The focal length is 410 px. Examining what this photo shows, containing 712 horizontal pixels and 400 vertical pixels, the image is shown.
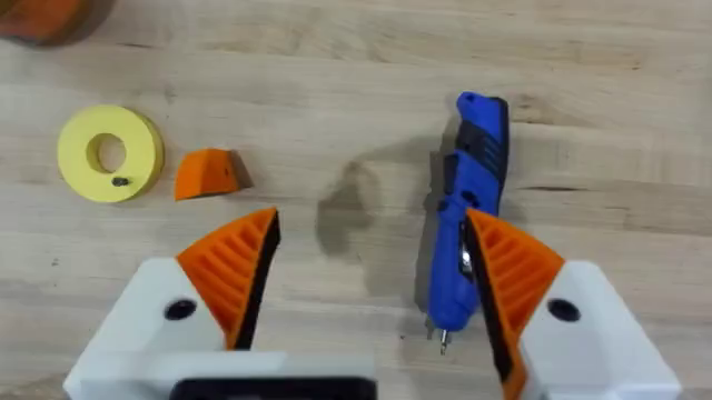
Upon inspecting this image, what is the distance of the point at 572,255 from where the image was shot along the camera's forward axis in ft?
1.26

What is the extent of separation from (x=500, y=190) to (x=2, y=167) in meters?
0.46

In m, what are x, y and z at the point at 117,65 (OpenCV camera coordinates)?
(-0.226, -0.120, 0.378)

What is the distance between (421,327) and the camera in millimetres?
389

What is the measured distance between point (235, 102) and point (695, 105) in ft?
1.40

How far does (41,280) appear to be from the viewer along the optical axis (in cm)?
38.8

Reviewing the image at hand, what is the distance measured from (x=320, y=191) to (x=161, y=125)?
0.16 metres

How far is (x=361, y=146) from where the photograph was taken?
0.38 metres

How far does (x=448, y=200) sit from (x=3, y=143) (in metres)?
0.42

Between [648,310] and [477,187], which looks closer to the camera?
[477,187]

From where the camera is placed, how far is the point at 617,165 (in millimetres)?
380

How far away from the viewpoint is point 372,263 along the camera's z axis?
1.266 feet

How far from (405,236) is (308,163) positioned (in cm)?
11.4

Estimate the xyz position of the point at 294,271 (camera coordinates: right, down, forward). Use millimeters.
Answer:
(-63, 74, 387)

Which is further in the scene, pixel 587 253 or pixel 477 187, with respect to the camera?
pixel 587 253

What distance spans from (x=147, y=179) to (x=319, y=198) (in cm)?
15.6

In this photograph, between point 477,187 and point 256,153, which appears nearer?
point 477,187

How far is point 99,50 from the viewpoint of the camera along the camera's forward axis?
0.38 meters

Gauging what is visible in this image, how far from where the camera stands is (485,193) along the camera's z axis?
341mm

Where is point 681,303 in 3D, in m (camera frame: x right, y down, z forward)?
(0.305, 0.105, 0.387)

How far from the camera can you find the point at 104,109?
1.195ft
